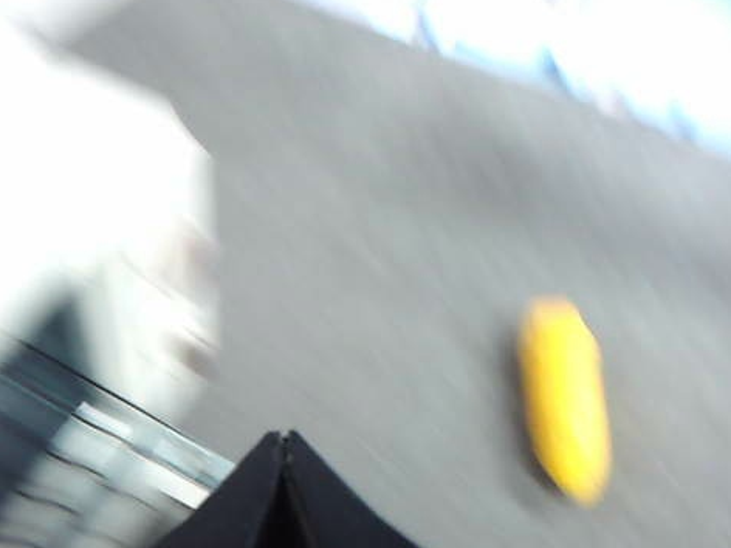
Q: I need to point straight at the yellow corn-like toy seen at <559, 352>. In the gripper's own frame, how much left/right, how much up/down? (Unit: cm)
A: right 19.4 / down 12.7
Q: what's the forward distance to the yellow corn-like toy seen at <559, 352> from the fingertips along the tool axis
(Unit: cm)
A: 34.8
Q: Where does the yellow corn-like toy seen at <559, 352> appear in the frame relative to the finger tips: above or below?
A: above
